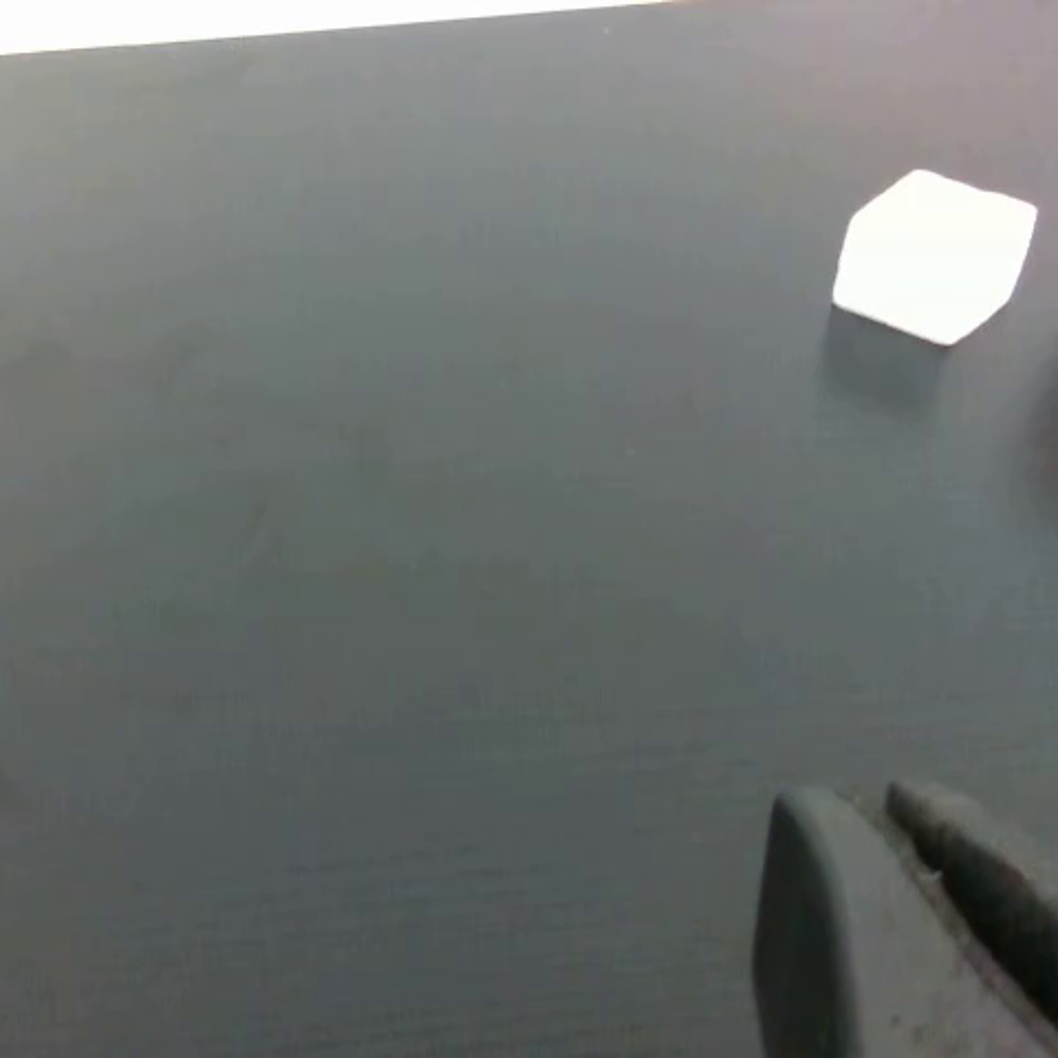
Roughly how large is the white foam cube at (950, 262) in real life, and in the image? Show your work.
Real size ≈ 4.7 cm
Opposite edges: (850, 229), (1015, 284)
Size in the image = sqrt((1015 - 850)^2 + (284 - 229)^2) = 174 px
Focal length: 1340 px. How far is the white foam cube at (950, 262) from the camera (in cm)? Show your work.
Distance from the camera = focal length * real size / size in the image = 1340 * 4.7 / 174 = 36.2 cm
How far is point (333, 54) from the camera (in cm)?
55.6
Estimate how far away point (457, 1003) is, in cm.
21.9
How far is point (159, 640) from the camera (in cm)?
28.9
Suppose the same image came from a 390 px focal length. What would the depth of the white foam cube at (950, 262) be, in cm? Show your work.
Distance from the camera = focal length * real size / size in the image = 390 * 4.7 / 174 = 10.5 cm
